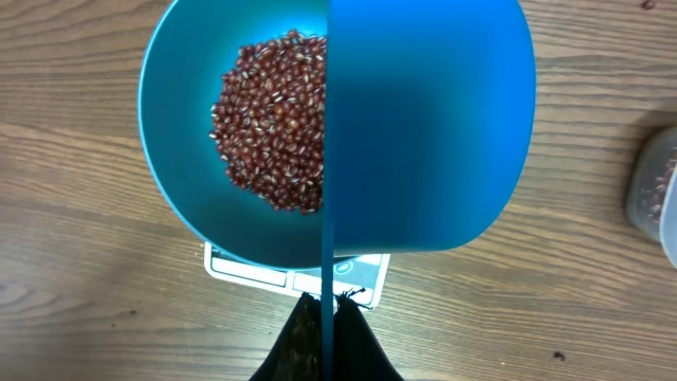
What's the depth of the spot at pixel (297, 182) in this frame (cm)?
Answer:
23.4 centimeters
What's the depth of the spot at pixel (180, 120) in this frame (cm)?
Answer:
21.3 centimeters
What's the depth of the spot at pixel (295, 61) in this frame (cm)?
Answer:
22.2 centimeters
